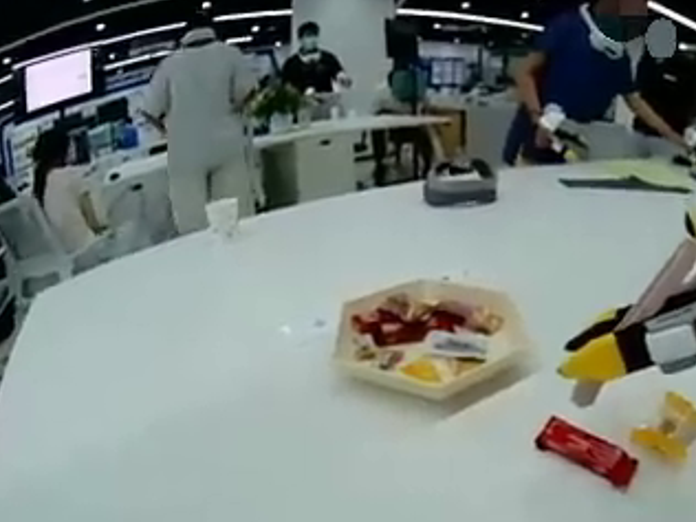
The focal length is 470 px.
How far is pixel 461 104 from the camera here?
4.809m

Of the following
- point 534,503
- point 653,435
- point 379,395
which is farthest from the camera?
point 379,395

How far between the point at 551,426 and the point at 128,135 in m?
5.936

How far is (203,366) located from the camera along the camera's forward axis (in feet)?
1.703

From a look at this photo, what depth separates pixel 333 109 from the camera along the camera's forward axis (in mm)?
3890

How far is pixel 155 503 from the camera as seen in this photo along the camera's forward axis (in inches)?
13.13

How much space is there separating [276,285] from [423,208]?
438 mm

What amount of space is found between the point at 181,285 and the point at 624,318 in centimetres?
67.6

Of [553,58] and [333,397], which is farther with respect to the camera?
[553,58]

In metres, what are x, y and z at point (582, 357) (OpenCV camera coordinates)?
(0.153, 0.062, 0.274)

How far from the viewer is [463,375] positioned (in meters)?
0.389

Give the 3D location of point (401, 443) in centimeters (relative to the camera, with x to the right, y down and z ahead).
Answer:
(4.0, 14.9, 36.2)

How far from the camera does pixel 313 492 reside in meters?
0.326

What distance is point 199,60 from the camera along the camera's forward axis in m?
2.061

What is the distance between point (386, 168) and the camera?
4.150 m

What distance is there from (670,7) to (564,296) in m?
6.028

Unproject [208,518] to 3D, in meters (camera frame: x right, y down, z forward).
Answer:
(-0.122, 0.186, 0.314)

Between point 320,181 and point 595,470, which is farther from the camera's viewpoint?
point 320,181

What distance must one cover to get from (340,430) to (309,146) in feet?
8.670

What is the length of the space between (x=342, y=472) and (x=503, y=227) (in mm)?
628

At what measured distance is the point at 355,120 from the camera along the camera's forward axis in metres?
3.613

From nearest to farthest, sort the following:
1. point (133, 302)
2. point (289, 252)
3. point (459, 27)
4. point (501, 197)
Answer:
point (133, 302) < point (289, 252) < point (501, 197) < point (459, 27)

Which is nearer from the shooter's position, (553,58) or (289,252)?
(289,252)
